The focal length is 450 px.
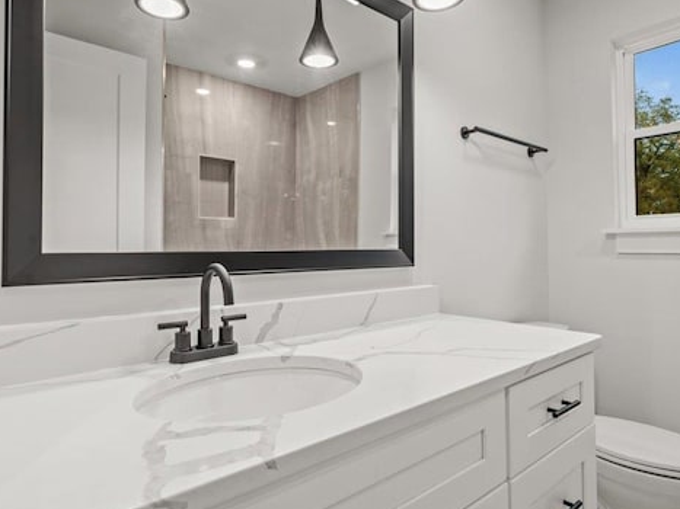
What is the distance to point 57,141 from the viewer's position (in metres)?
0.91

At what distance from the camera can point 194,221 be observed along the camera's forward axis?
1.09 metres

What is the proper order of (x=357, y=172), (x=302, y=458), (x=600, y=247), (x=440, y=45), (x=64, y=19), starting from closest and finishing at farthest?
(x=302, y=458) < (x=64, y=19) < (x=357, y=172) < (x=440, y=45) < (x=600, y=247)

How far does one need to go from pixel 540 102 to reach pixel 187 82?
1.88m

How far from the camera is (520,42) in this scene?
2.17m

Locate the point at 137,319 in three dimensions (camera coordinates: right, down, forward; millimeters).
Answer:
(-426, 136, 948)

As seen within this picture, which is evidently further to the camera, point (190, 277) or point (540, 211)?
point (540, 211)

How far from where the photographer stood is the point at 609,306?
6.84 feet

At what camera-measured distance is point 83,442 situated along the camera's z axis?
568 mm

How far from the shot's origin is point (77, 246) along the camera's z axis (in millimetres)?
926

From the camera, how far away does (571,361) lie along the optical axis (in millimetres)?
1102

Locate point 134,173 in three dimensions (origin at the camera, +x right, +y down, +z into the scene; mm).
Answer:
(-459, -181, 1001)

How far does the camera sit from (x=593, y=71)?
213cm

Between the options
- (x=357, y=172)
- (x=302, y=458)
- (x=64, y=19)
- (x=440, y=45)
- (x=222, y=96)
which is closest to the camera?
(x=302, y=458)

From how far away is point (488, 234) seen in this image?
6.40ft

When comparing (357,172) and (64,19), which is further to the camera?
(357,172)

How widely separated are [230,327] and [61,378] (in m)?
0.33

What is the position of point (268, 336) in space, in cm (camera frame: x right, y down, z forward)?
(-18, 21, 114)

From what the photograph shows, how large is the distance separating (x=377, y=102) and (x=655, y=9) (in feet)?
4.80

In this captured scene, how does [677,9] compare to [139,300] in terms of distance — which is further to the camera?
[677,9]

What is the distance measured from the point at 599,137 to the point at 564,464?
1.64 meters

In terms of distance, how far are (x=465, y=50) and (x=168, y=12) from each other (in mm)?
1247

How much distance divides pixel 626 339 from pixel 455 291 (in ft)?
2.99
